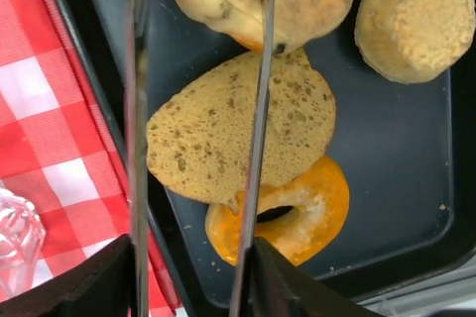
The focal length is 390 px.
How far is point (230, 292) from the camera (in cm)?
31.4
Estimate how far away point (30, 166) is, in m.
0.25
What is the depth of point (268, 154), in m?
0.21
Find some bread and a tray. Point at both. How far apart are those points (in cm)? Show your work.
Bread: pixel (415, 26), depth ~ 21.2 cm
Tray: pixel (413, 147), depth ~ 28.2 cm
Difference in the image plane ~ 6.8 cm
Depth difference = 28.2 - 21.2 = 7.0 cm
Total distance = sqrt(difference in the image plane**2 + depth difference**2) = sqrt(6.8**2 + 7.0**2) = 9.8 cm
